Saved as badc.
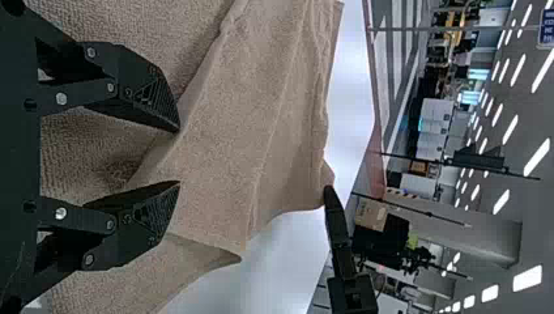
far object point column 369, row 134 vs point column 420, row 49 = point column 420, row 49
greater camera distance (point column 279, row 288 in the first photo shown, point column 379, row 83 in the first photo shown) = point column 379, row 83 in the first photo shown
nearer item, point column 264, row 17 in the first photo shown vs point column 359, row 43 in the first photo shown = point column 264, row 17 in the first photo shown
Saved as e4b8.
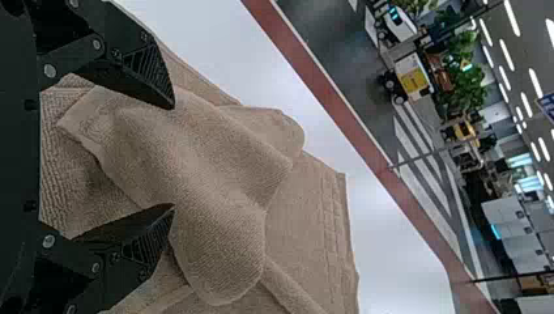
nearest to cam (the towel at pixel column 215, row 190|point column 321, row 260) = towel at pixel column 215, row 190
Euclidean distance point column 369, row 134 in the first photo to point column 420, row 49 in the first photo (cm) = 684.6
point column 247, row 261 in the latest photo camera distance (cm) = 23.4
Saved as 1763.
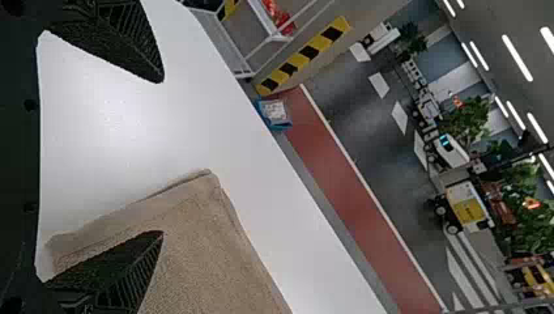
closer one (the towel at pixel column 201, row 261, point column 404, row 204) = towel at pixel column 201, row 261
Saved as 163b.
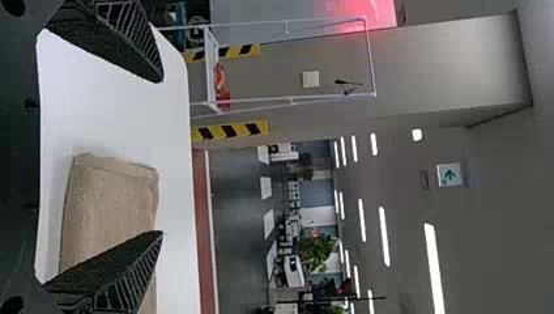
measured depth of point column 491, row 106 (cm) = 202.1
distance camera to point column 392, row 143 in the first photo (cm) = 583.8
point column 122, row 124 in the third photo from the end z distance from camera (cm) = 23.2
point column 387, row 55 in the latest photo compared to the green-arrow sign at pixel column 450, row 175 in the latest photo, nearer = point column 387, row 55 in the latest photo
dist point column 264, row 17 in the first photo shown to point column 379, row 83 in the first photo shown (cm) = 424.0
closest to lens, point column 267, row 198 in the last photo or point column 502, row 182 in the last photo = point column 502, row 182 in the last photo
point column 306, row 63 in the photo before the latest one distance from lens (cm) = 196.7
